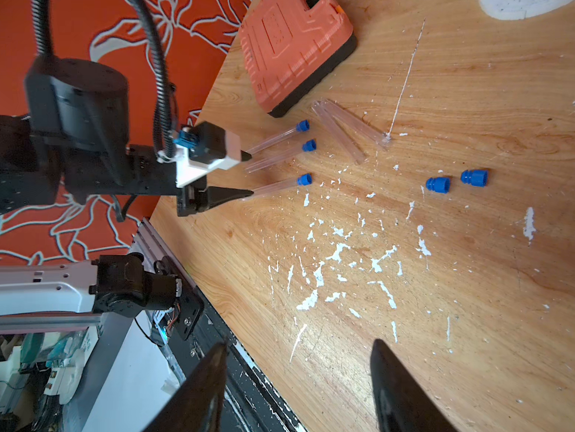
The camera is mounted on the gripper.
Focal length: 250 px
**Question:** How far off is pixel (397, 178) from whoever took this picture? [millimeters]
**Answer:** 303 millimeters

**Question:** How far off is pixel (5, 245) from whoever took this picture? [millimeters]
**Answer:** 584 millimeters

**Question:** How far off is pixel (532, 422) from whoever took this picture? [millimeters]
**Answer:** 184 millimeters

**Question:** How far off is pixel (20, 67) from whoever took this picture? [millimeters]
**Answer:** 509 millimeters

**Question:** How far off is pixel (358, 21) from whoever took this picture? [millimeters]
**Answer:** 421 millimeters

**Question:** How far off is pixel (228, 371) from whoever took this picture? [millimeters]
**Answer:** 390 millimeters

